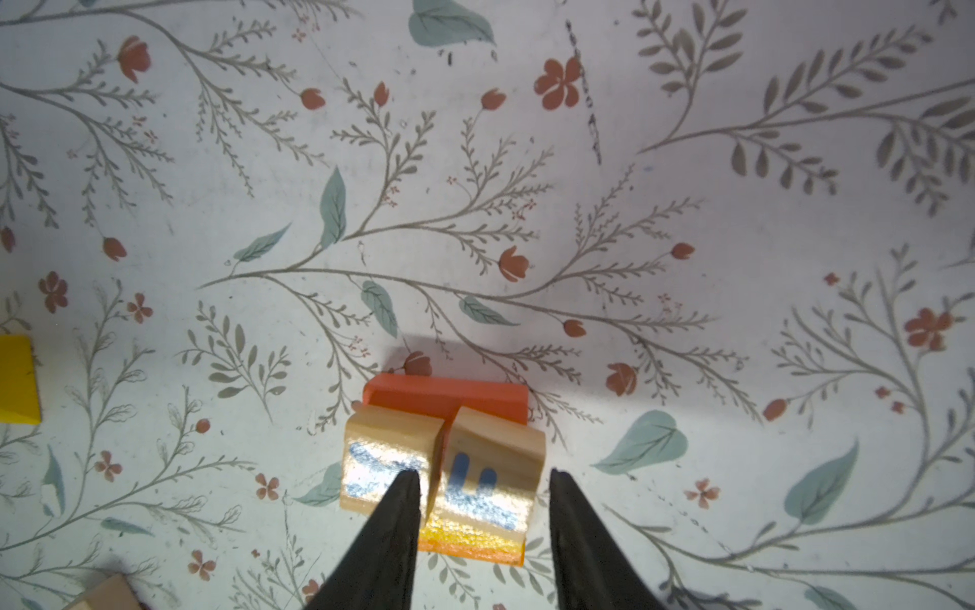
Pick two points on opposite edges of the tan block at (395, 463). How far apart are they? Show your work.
Real size ≈ 3.1 cm
Opposite edges: (344, 455), (438, 470)
Apparent size = sqrt((438 - 344)^2 + (470 - 455)^2) = 95 px
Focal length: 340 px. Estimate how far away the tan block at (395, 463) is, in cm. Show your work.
Depth = focal length * real size / apparent size = 340 * 3.1 / 95 = 11.1 cm
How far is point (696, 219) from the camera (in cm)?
11.7
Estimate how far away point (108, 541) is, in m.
0.166
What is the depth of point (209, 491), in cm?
15.5
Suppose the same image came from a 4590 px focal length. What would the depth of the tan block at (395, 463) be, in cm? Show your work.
Depth = focal length * real size / apparent size = 4590 * 3.1 / 95 = 149.8 cm
